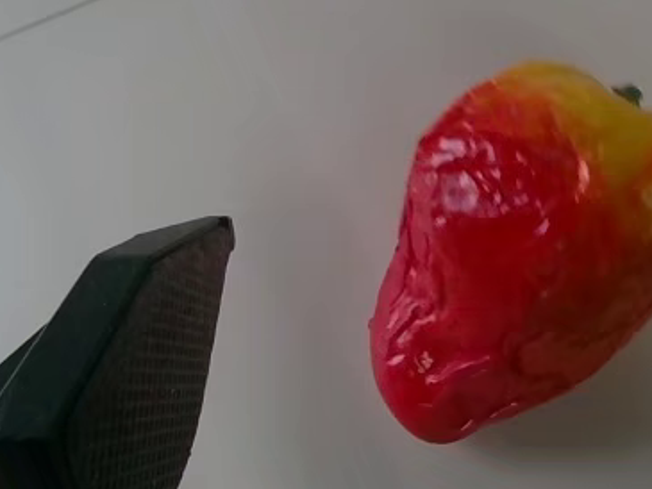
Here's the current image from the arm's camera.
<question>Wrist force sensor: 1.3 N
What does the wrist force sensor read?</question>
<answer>The wrist force sensor reads 1.3 N.</answer>
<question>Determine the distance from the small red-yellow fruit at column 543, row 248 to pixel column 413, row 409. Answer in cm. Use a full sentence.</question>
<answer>distance from the small red-yellow fruit at column 543, row 248 to pixel column 413, row 409 is roughly 4cm</answer>
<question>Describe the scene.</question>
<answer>A shiny, wrinkled red and yellow fruit-like object with a small dark green stem lies on a plain pale surface. A dark gripper finger with a textured pad reaches in from the lower left. Nothing else is on the visible part of the surface.</answer>
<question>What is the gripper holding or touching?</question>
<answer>The gripper does not appear to be holding or touching any object.</answer>
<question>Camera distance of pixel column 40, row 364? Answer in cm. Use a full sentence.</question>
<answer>The distance between the lens and pixel column 40, row 364 is 7cm.</answer>
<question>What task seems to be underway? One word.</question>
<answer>Grasping</answer>
